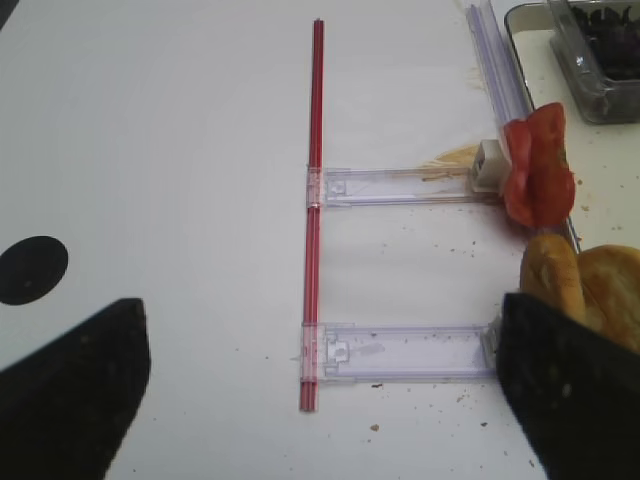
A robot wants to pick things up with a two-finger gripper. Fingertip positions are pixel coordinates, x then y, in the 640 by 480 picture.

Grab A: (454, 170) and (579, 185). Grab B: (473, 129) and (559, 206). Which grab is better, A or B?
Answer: A

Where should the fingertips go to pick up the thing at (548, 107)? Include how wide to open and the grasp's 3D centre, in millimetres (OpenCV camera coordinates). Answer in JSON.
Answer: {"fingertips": [[462, 167], [572, 166]], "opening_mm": 78, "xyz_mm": [145, -37, 365]}

